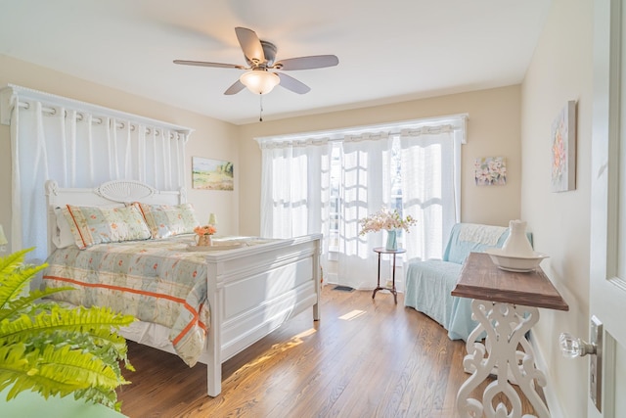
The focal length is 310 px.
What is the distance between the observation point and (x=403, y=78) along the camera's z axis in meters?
3.27

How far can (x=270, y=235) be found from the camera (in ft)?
16.2

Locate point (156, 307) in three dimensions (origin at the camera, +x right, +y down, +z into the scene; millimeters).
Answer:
(-1050, 665, 2111)

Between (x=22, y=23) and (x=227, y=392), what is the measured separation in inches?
117

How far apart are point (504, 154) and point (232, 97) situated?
3215 mm

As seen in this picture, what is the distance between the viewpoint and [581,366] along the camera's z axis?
1371mm

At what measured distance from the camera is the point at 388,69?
10.0ft

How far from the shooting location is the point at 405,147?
13.0 feet

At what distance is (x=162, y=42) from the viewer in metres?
2.52

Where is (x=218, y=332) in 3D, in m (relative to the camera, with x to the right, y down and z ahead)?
(-0.59, 0.77, 1.96)

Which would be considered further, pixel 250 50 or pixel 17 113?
pixel 17 113

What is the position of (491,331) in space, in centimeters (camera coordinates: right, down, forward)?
(91, 62, 160)

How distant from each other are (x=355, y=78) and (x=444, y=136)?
130 centimetres

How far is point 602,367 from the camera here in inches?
26.4

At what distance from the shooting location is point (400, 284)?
13.4 feet

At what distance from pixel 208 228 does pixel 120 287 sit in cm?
76

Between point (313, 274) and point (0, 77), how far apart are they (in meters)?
3.27

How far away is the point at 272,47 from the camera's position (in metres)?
2.50

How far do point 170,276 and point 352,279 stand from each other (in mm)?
2731

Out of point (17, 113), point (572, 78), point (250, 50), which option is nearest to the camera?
point (572, 78)

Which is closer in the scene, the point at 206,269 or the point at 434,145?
the point at 206,269

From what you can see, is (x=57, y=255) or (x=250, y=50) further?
(x=57, y=255)

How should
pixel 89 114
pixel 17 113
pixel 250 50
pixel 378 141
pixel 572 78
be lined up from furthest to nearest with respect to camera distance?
pixel 378 141, pixel 89 114, pixel 17 113, pixel 250 50, pixel 572 78
